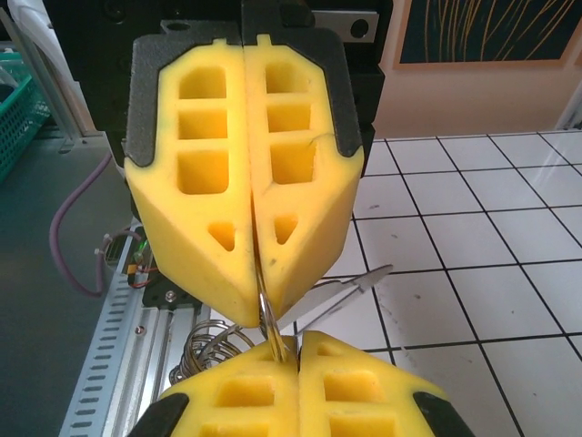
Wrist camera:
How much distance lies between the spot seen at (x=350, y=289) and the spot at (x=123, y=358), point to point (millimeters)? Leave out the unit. 265
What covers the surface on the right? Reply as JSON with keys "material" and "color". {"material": "tiles", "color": "white"}
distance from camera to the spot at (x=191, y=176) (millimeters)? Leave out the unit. 77
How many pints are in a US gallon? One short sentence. There are eight pints in a US gallon.
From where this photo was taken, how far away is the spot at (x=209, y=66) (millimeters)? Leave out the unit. 85
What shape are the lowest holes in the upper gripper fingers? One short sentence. They are roughly triangular.
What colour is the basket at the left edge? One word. Green
